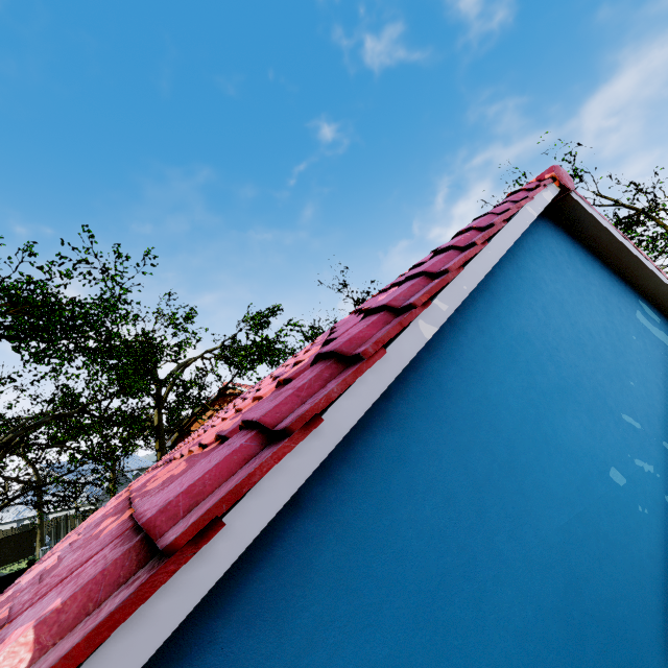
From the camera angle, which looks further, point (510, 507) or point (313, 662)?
point (510, 507)

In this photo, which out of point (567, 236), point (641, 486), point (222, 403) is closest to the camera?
point (641, 486)

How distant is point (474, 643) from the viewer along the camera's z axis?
64.6 inches

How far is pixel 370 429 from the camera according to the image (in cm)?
177

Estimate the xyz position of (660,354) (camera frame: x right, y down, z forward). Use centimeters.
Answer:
(430, 27, 441)

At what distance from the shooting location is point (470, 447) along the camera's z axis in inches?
82.4

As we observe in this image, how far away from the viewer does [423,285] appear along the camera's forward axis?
2109mm

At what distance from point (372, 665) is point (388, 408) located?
1.08 metres

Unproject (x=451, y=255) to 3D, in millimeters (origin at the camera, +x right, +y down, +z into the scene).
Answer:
(850, -570, 2418)

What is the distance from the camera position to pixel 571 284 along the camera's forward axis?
377 cm

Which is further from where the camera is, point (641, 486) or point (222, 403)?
point (222, 403)

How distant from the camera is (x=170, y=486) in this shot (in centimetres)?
122

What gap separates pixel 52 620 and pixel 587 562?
115 inches

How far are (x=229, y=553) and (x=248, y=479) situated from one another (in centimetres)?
21

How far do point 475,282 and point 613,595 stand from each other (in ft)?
7.64

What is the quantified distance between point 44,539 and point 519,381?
44.6 meters

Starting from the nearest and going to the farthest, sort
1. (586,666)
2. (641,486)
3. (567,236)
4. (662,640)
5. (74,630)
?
(74,630) < (586,666) < (662,640) < (641,486) < (567,236)

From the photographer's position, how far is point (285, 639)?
1.26m

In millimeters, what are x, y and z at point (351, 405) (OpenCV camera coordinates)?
(73, 303, 1417)

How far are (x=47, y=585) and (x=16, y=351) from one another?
13108 mm

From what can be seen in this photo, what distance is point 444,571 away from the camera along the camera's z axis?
5.56ft

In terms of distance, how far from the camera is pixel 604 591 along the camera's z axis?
2.24 meters

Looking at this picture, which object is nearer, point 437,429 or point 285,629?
point 285,629
